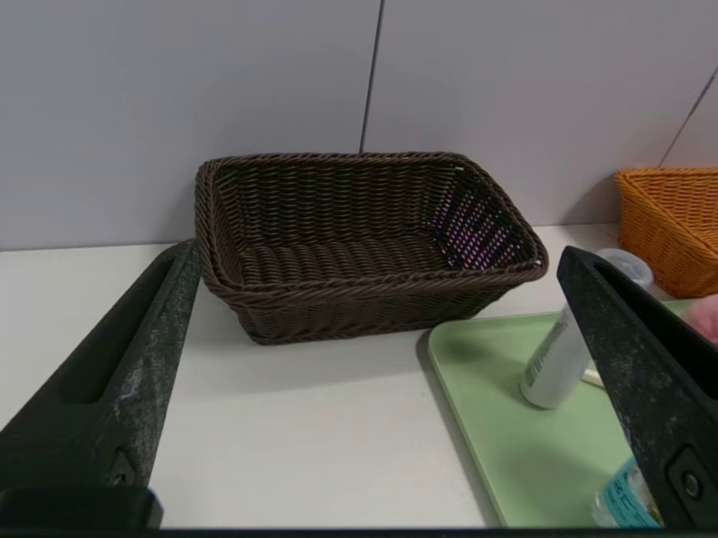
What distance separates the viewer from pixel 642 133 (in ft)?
1.925

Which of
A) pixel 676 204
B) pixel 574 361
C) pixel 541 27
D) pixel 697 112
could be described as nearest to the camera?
pixel 574 361

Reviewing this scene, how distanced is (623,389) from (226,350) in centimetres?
37.4

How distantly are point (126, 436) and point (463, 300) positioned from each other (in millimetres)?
380

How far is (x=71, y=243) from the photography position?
0.498 m

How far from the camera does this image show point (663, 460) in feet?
0.277

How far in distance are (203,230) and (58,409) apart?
333 millimetres

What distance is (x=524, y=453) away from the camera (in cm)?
38.3

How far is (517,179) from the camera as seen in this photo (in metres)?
0.590

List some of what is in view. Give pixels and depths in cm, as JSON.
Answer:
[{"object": "dark basket", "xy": [357, 246], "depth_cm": 54.6}]

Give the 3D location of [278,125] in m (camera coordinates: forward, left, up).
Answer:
(0.471, 0.079, 0.140)

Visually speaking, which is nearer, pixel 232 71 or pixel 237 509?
pixel 237 509

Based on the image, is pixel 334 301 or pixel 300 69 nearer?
pixel 334 301

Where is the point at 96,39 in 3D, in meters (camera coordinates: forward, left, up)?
(0.383, 0.214, 0.187)

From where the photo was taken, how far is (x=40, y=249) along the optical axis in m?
0.493

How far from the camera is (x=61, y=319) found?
42.9 cm

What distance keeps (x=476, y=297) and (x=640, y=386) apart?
346 mm

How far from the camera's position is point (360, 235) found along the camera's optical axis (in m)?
0.555
